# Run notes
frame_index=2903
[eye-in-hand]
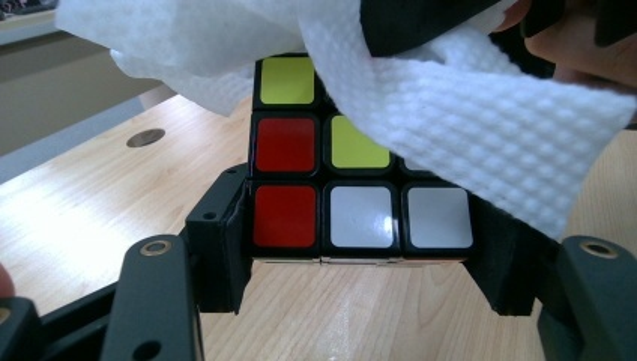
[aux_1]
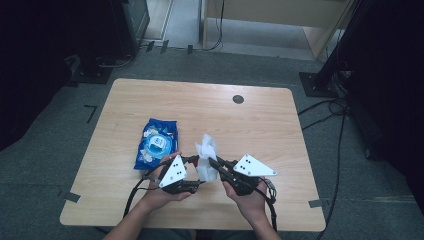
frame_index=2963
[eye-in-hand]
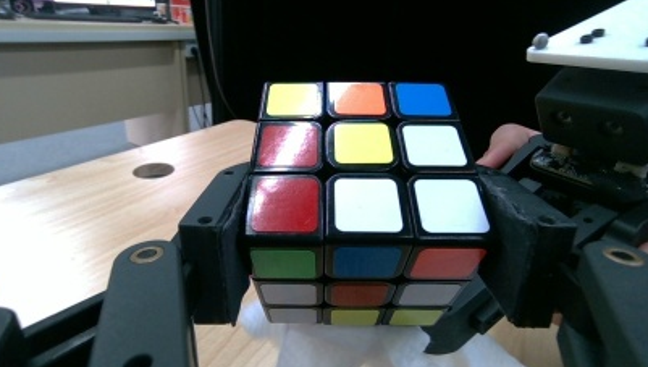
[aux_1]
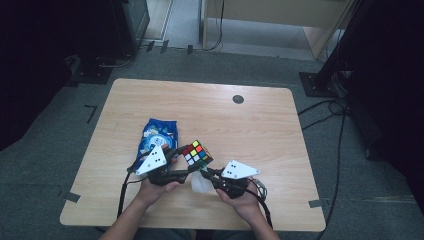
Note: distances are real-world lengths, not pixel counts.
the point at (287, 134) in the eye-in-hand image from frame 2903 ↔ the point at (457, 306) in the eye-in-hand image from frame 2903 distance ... 16.0 cm
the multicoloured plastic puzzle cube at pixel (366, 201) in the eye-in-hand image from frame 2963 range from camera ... 8.3 cm
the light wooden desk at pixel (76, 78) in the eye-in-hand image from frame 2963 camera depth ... 140.8 cm
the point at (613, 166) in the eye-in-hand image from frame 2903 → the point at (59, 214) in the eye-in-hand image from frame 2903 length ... 50.2 cm
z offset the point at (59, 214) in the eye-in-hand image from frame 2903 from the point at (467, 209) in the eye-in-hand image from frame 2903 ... 23.1 cm
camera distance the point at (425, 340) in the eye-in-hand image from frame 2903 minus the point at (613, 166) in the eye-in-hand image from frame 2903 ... -9.7 cm
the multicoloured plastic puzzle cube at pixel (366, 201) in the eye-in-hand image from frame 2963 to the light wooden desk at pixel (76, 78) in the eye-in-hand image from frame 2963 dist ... 172.6 cm
